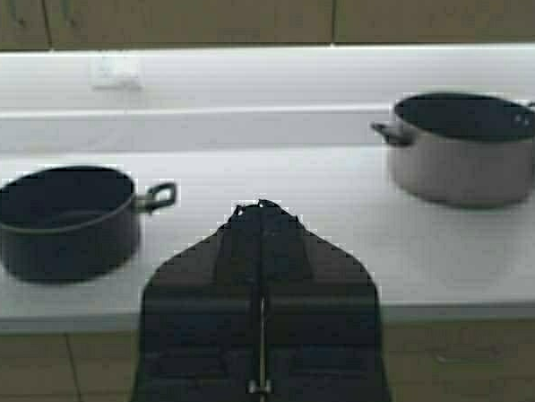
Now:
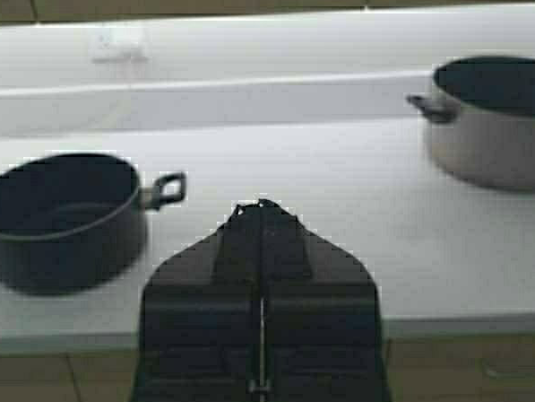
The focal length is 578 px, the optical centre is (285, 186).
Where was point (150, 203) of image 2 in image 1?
[143, 208]
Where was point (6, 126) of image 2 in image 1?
[11, 145]
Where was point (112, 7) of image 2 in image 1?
[117, 39]
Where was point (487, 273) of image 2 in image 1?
[436, 272]
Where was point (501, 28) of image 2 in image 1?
[456, 67]
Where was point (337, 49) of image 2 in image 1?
[312, 83]
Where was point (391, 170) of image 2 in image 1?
[357, 189]
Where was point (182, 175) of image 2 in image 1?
[173, 184]
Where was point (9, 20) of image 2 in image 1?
[28, 47]
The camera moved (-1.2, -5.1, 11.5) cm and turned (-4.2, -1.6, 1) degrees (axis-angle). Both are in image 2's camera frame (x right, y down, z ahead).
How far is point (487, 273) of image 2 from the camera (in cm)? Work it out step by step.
Match in image 1: (436, 272)
Lens distortion: small
Without the rotation = (436, 272) rotated by (4.2, 1.6, -1) degrees = (453, 227)
Disparity in y = 227 − 273 = -46 px
Pixels from centre = 227 − 186 = 41 px
Depth = (focal length × move down − pixels from centre × move ahead) / disparity = (578 × (-5.1) − 41 × 11.5) / (-46) = (-2947.8 − 471.5) / (-46) = -3419.3 / (-46) = 74.3 cm
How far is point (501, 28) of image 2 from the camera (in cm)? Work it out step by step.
Match in image 1: (456, 67)
Lens distortion: small
Without the rotation = (456, 67) rotated by (4.2, 1.6, -1) degrees = (474, 18)
Disparity in x = 474 − 501 = -27 px
Pixels from centre = 474 − 285 = 189 px
Depth = (focal length × move right − pixels from centre × move ahead) / disparity = (578 × (-1.2) − 189 × 11.5) / (-27) = (-693.6 − 2173.5) / (-27) = -2867.1 / (-27) = 106.2 cm
